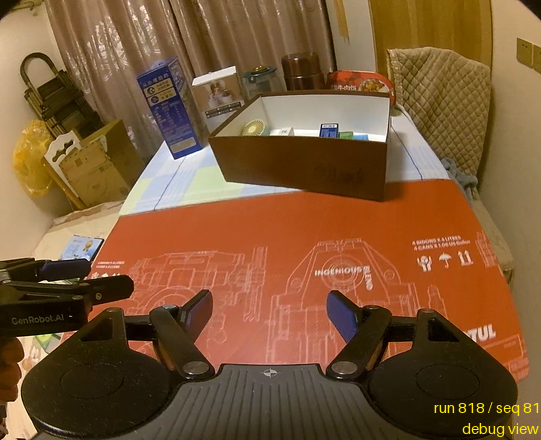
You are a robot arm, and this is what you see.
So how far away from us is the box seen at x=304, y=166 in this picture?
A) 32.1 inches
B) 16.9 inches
B)
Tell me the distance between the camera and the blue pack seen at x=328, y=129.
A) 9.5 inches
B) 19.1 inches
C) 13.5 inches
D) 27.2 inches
B)
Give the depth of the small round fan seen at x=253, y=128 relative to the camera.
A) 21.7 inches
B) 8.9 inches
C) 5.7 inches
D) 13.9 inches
A)
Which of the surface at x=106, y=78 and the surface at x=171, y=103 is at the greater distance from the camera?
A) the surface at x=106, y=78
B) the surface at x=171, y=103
A)
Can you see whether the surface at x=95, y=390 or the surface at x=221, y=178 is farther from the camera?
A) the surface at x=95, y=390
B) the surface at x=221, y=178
B)
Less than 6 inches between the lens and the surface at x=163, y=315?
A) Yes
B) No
A)
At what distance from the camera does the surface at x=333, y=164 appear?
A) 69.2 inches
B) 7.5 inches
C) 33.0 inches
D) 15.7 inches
D)
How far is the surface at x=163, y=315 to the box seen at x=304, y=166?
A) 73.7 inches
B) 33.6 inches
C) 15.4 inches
C)
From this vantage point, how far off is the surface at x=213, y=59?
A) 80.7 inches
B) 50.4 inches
B)
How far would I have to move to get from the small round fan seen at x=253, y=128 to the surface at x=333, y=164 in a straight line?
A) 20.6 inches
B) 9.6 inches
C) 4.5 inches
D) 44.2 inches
B)
